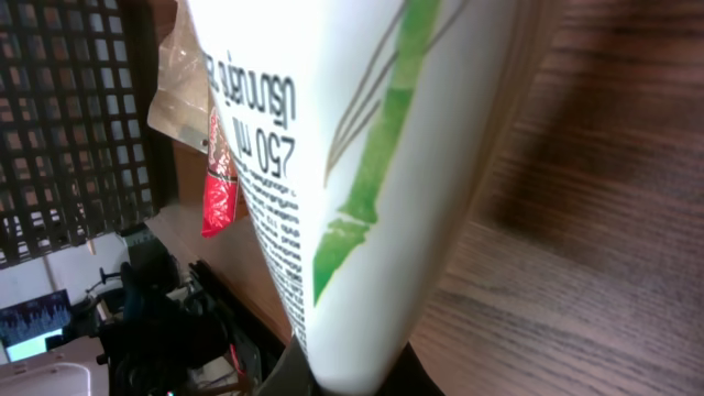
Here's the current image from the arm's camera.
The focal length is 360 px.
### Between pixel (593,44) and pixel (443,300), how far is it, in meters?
0.164 meters

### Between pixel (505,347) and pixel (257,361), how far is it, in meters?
0.430 meters

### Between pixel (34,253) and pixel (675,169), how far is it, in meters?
0.660 meters

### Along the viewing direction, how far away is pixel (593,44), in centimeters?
14.9 centimeters

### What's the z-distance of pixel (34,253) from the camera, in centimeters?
48.2 centimeters

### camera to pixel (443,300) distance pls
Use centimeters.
23.6 centimeters

